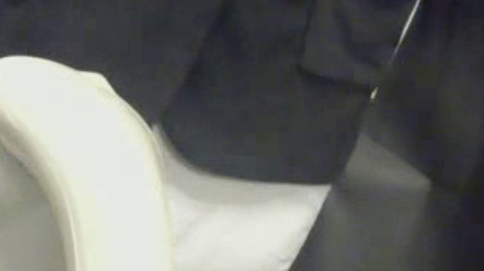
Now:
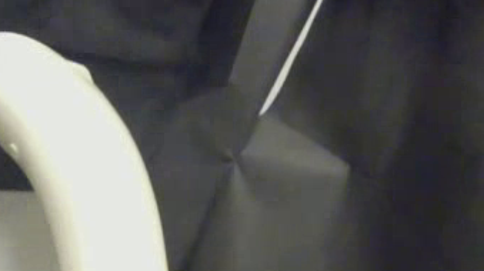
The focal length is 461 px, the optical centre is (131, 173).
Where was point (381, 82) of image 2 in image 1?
[463, 105]
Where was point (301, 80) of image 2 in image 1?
[388, 102]
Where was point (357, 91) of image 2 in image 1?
[442, 113]
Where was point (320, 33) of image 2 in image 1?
[407, 59]
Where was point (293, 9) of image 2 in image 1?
hidden
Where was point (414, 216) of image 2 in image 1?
out of view
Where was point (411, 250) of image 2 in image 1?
out of view
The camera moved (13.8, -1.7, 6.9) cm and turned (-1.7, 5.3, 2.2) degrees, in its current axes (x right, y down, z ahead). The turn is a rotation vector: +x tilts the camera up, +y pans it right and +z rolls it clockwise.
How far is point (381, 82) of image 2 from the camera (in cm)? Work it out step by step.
Same point in image 1: (463, 105)
Lens distortion: too large to triangulate
Depth: about 68.0 cm
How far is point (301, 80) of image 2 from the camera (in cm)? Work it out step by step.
Same point in image 1: (388, 102)
Lens distortion: too large to triangulate
Depth: about 85.4 cm
